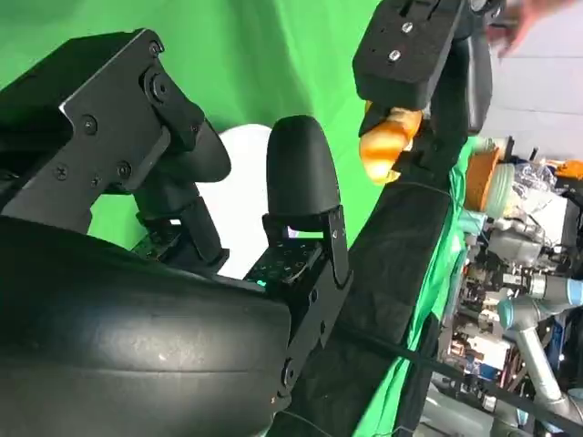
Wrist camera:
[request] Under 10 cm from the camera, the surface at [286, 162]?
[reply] No
